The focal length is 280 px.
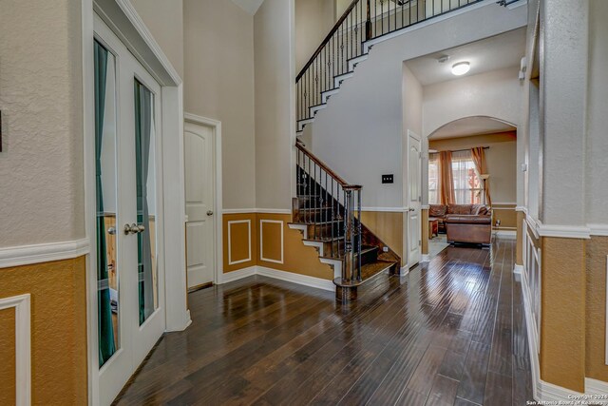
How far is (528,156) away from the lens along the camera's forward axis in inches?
124

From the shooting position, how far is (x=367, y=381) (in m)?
1.73

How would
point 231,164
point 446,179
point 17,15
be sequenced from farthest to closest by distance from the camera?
1. point 446,179
2. point 231,164
3. point 17,15

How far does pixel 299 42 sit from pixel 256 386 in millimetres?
5951

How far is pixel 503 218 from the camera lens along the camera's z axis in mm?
8281

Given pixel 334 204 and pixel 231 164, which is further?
pixel 334 204

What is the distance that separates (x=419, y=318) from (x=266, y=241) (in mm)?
2243

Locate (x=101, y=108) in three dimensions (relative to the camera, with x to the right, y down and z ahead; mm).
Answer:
(-1103, -512, 1527)

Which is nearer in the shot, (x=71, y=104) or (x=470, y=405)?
(x=71, y=104)

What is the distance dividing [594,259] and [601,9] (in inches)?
51.9

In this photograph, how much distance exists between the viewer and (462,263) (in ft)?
15.9

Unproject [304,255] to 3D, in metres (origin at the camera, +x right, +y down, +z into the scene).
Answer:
(0.01, 0.69, 3.68)

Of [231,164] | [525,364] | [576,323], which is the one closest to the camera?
[576,323]

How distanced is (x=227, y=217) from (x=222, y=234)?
244 mm

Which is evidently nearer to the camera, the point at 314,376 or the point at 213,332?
the point at 314,376

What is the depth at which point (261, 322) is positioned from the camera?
2.55 m

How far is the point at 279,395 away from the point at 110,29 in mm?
2290

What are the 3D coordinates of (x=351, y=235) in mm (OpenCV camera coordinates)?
(530, 364, 3166)

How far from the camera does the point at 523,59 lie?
3.51 meters

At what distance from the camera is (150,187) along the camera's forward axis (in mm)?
2162

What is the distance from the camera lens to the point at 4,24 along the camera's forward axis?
0.95m

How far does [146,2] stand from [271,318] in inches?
104

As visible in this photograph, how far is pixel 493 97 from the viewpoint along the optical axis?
449cm
